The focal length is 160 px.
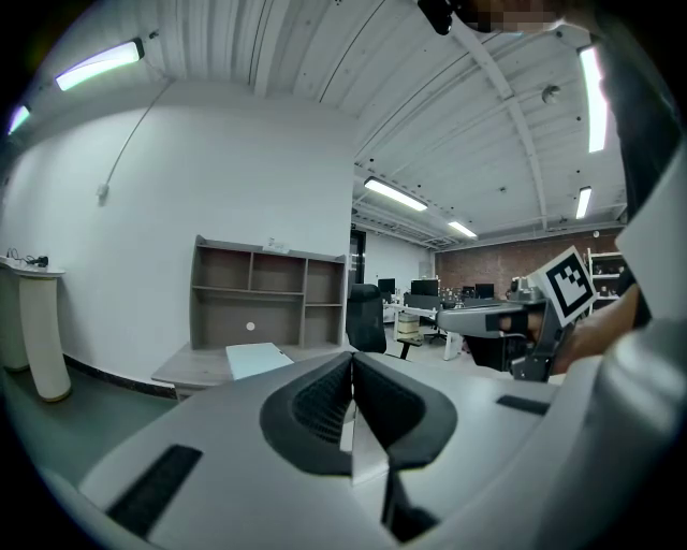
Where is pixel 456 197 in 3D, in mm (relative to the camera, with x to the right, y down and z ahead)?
(2173, -1536, 2663)

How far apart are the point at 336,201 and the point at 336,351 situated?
1077 millimetres

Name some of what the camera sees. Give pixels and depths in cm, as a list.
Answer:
- pale slab (257, 358): 61.7 cm

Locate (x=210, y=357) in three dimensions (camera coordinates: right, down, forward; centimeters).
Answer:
(-66.7, 40.6, 60.9)

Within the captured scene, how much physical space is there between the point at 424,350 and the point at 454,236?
3.83m

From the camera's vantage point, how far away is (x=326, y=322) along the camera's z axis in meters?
1.12

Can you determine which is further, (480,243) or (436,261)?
(436,261)

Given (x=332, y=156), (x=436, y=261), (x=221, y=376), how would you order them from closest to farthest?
(x=221, y=376), (x=332, y=156), (x=436, y=261)

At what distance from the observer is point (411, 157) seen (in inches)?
75.38

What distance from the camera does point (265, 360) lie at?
612mm

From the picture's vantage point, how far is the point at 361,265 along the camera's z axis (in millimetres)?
4207

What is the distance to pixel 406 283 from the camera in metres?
4.90

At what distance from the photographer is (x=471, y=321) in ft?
0.48

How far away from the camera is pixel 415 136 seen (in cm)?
155.7

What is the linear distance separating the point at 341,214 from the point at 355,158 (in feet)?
4.88

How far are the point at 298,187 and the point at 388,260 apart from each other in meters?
3.87

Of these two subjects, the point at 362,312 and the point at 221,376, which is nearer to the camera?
the point at 221,376

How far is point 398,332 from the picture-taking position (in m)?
3.35
